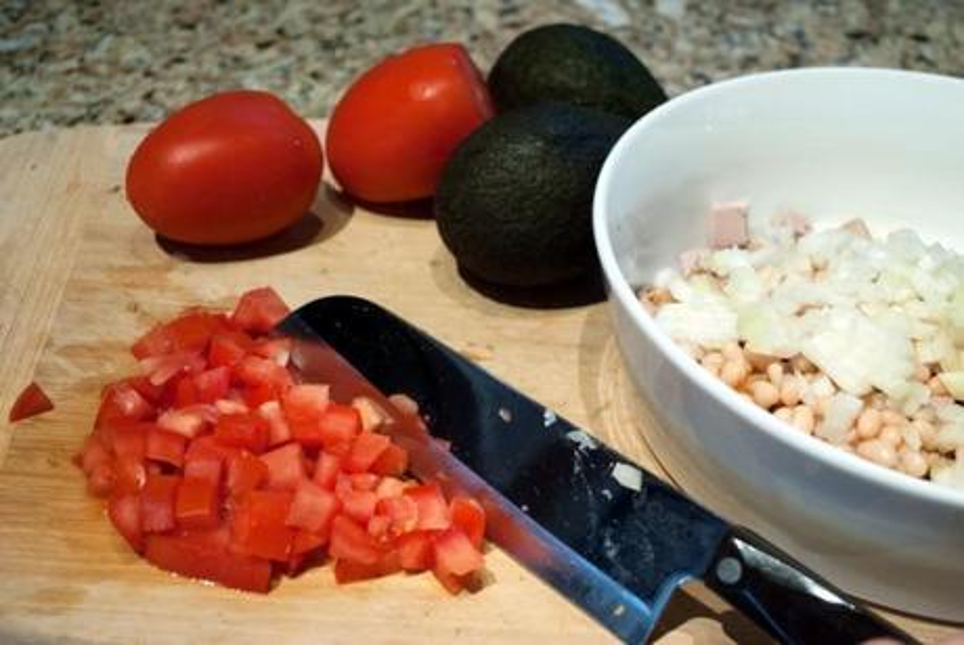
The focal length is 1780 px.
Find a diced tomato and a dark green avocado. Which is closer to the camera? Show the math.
Diced tomato: at (208, 562), depth ~ 57.2 cm
Dark green avocado: at (527, 193), depth ~ 64.1 cm
Comparison: 57.2 < 64.1
Closer to the camera: diced tomato
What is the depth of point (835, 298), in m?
0.61
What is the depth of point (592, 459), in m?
0.59
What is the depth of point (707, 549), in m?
0.56
